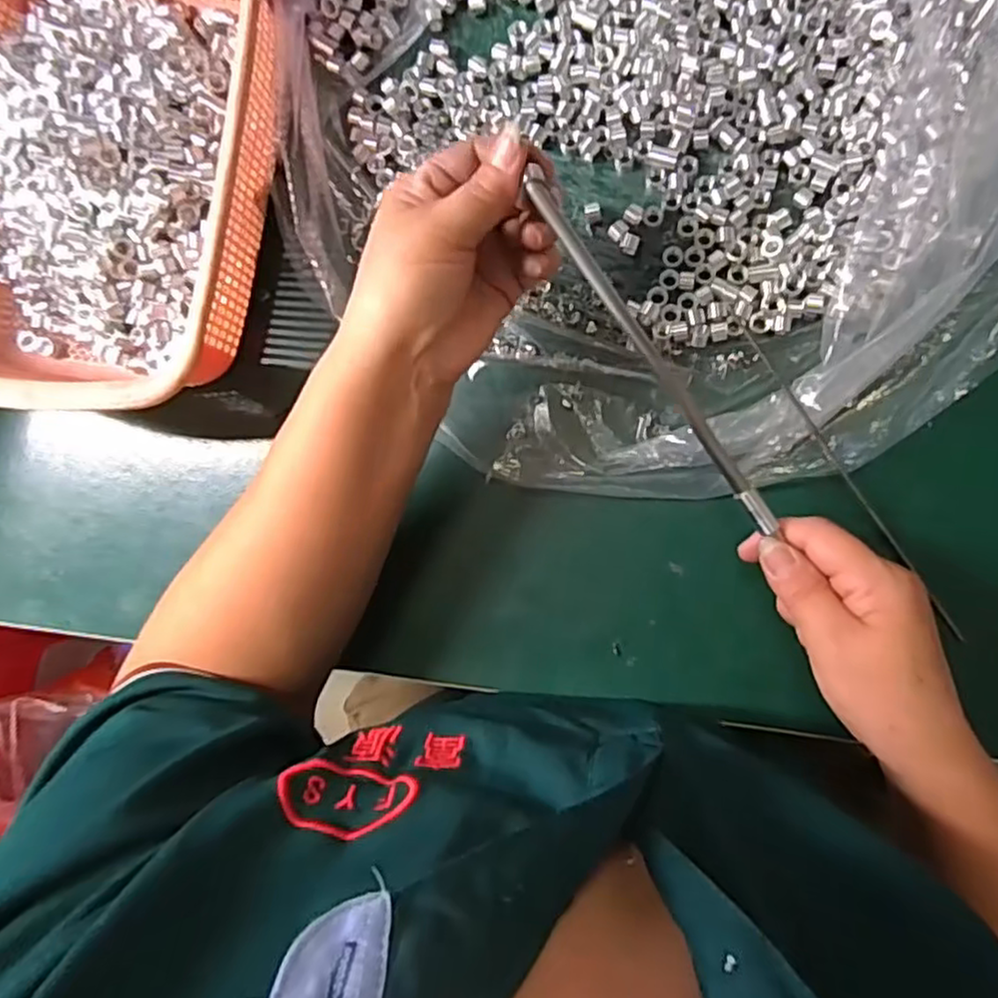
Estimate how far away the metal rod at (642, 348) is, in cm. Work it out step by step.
Edges: (528, 176), (775, 537)
True span ≈ 21.1 cm
Apparent span = √((775 − 528)² + (537 − 176)²) = 437 px
Focal length ≈ 690 px
Depth = focal length × true span ÷ apparent span = 690 × 21.1 ÷ 437 = 33.3 cm
